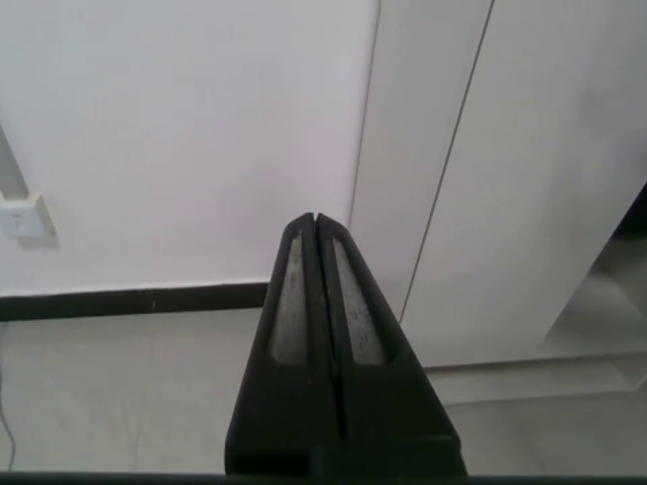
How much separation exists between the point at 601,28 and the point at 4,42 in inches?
22.71

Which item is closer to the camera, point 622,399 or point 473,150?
point 473,150

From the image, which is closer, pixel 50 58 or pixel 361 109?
pixel 50 58

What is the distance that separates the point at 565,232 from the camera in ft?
1.60

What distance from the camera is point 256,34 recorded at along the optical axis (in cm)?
51.2

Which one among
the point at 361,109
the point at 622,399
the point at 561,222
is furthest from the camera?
the point at 622,399

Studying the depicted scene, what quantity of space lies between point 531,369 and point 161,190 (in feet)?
2.12

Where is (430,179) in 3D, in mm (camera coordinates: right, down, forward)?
(97, -57, 416)

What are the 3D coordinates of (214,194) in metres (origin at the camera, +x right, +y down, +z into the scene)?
(-0.157, -0.069, 0.621)

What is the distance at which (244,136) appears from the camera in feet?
1.90

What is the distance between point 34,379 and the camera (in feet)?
2.06

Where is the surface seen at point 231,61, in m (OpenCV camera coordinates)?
(-0.112, -0.218, 0.522)

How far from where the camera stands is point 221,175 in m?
0.61

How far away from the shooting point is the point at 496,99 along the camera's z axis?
0.36 metres

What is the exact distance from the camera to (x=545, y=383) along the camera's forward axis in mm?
749

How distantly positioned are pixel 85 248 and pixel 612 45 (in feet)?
2.16

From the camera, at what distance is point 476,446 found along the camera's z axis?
656mm

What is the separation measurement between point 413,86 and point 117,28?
332 mm

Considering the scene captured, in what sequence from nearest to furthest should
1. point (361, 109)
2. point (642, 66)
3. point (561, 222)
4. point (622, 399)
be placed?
point (642, 66), point (561, 222), point (361, 109), point (622, 399)

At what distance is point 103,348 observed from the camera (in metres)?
0.68

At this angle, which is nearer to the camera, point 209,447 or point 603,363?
point 209,447

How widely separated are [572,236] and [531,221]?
0.06 meters

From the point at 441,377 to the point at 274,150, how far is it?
0.43 m
